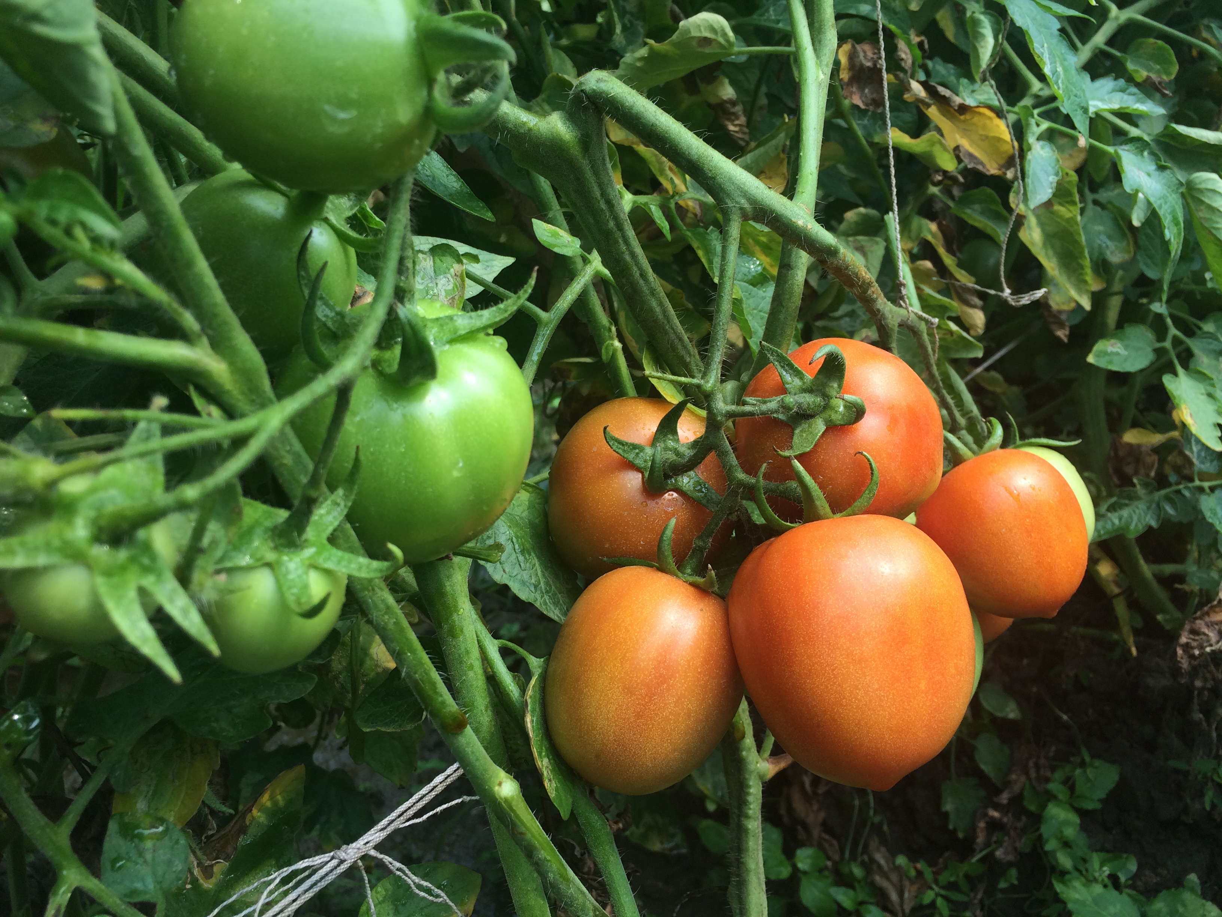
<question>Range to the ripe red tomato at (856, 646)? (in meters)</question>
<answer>0.272 meters</answer>
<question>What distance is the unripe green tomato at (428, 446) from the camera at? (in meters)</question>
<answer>0.226 meters</answer>
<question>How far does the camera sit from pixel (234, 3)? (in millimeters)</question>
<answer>187 millimeters</answer>
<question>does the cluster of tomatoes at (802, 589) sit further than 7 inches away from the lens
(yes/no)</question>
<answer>yes</answer>
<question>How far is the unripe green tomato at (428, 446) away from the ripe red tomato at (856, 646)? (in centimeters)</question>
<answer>12.4 centimeters</answer>
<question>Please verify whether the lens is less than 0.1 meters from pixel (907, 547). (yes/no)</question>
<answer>no</answer>
